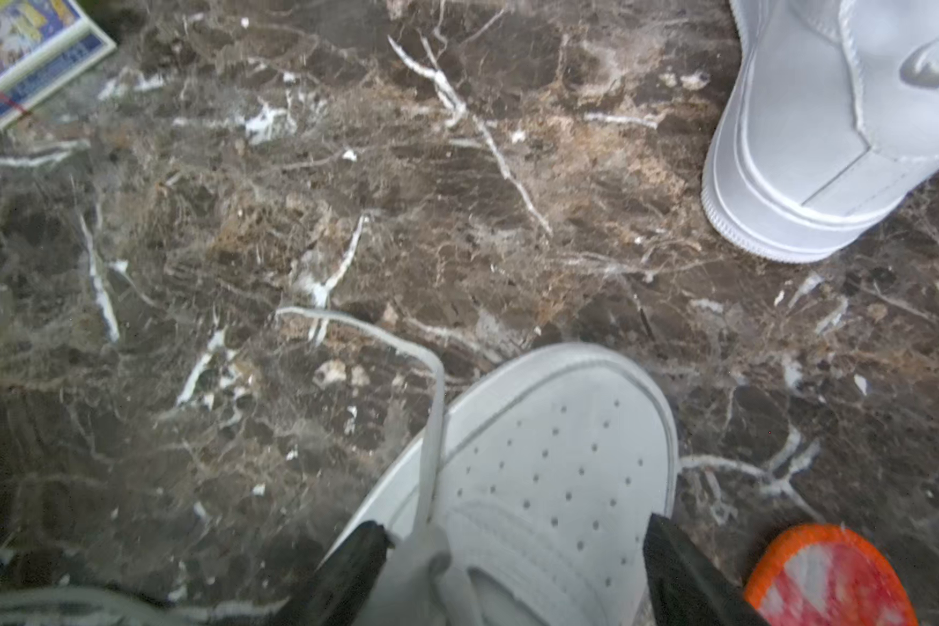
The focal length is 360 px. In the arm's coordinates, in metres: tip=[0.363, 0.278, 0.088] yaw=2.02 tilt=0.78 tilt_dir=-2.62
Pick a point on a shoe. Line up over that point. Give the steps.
Shoe: pixel (874, 86)
Spot straight below the gripper: (522, 504)
Gap right in the picture ≈ 0.108 m
Gap up in the picture ≈ 0.118 m
Picture right, in the arm's axes = (cos(yaw), sin(yaw)) = (cos(2.02), sin(2.02)) = (-0.434, 0.901)
Picture up, in the arm's axes = (-sin(yaw), cos(yaw)) = (-0.901, -0.434)
Move = gap right * picture right + gap up * picture up = 0.108 * (-0.434, 0.901) + 0.118 * (-0.901, -0.434) = (-0.153, 0.046) m
Target = tip + move = (0.363, 0.278) + (-0.153, 0.046) = (0.210, 0.324) m
Length of the move = sqrt((-0.153)^2 + 0.046^2) = 0.160 m
Lined up already (within 0.02 m)? 0.160 >= 0.02, so no
